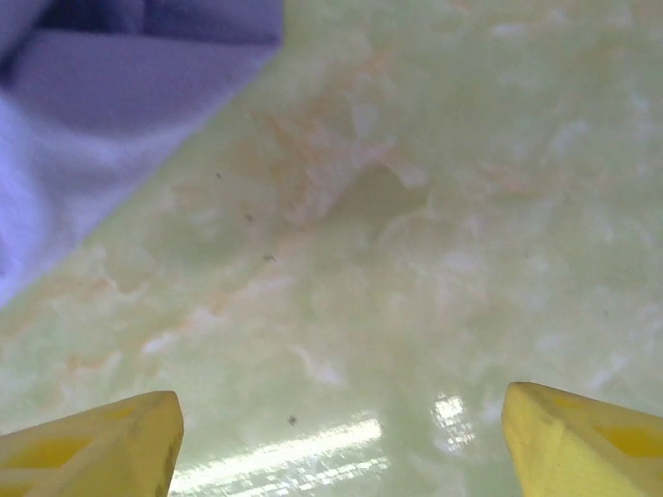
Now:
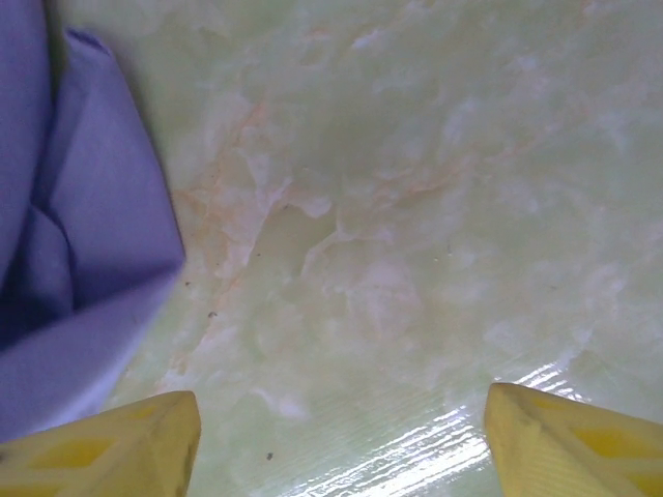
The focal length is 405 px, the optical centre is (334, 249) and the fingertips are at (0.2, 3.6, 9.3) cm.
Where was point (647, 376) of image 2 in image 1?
[660, 409]
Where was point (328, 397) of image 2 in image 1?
[372, 371]
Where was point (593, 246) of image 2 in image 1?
[647, 285]
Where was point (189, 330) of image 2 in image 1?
[236, 269]
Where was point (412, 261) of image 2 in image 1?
[490, 256]
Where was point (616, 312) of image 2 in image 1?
[650, 348]
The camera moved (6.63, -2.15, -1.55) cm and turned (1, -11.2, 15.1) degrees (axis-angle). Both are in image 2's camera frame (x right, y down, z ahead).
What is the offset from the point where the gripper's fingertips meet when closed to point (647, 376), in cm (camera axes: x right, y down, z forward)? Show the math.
Same point in image 1: (660, 409)
Lens distortion: small
With the camera's turn undone = (660, 409) rotated by (-1, 11.2, -15.1) degrees = (862, 331)
Parallax in x = 862 - 647 = 215 px
Pixels from centre = 862 - 334 = 528 px
Depth = (focal length * move right - pixels from centre * move ahead) / parallax = (405 * 6.63 - 528 * (-1.55)) / 215 = (2685.15 - (-818.4)) / 215 = 3503.55 / 215 = 16.3 cm
Right of the camera ≈ 12.8 cm
Down from the camera ≈ 5.2 cm
From the fingertips = (right, down, depth) - fingertips = (12.8, 5.2, 16.3) - (0.2, 3.6, 9.3) = (12.6, 1.6, 7.0) cm
Would closing now pinch that exact spot? no
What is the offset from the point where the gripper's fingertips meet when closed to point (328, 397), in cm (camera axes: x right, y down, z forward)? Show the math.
Same point in image 1: (372, 371)
Lens distortion: small
With the camera's turn undone = (372, 371) rotated by (-1, 11.2, -15.1) degrees = (488, 359)
Parallax in x = 488 - 328 = 160 px
Pixels from centre = 488 - 334 = 154 px
Depth = (focal length * move right - pixels from centre * move ahead) / parallax = (405 * 6.63 - 154 * (-1.55)) / 160 = (2685.15 - (-238.7)) / 160 = 2923.85 / 160 = 18.3 cm
Right of the camera = (x - centre x) * depth / focal length = (328 - 334) * 18.3 / 405 = -0.3 cm
Down from the camera = (y - centre y) * depth / focal length = (397 - 249) * 18.3 / 405 = 6.7 cm
From the fingertips = (right, down, depth) - fingertips = (-0.3, 6.7, 18.3) - (0.2, 3.6, 9.3) = (-0.5, 3.1, 9.0) cm
Would closing now pinch that exact spot? no
